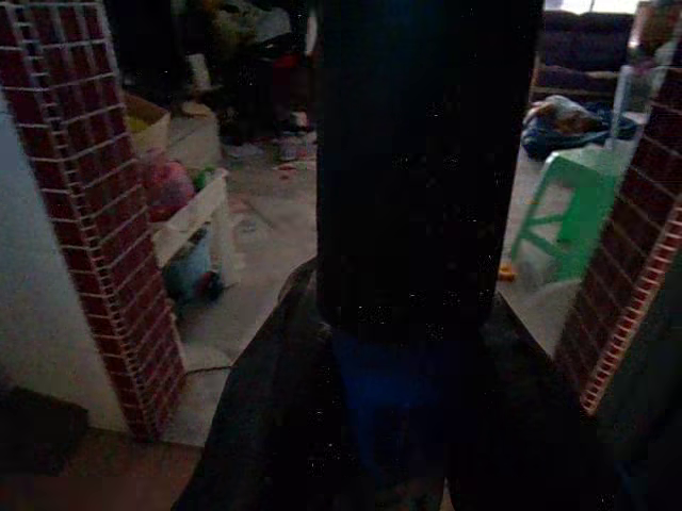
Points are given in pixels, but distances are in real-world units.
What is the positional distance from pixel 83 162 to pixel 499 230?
0.736 metres

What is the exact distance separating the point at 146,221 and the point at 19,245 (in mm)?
203

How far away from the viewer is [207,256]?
1.365 meters

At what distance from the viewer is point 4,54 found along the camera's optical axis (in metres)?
0.556

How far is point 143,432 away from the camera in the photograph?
0.926m

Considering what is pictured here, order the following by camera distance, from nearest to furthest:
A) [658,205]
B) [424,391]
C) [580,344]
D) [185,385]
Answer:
1. [424,391]
2. [658,205]
3. [580,344]
4. [185,385]

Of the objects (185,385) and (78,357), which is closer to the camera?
(78,357)

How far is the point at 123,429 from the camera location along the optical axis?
0.954 meters

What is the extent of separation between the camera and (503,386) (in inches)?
2.43

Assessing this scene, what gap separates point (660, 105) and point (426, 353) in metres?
0.782

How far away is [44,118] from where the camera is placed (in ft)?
1.938

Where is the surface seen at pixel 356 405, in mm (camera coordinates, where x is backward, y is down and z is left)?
(-64, 23, -2)

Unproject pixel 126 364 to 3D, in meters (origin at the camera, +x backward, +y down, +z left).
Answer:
(-0.824, 0.220, 0.417)

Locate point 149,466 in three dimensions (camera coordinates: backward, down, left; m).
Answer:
(-0.893, 0.451, 0.403)

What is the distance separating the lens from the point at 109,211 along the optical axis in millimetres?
720

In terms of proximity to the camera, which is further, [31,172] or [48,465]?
[48,465]

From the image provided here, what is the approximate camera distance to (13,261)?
747 millimetres

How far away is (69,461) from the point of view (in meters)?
0.903

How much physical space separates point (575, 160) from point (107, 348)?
1.393 metres

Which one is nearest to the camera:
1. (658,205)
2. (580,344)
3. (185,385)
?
(658,205)

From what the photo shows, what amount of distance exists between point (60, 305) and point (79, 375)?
0.189m

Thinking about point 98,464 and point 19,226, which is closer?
point 19,226

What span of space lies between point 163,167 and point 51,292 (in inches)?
14.57
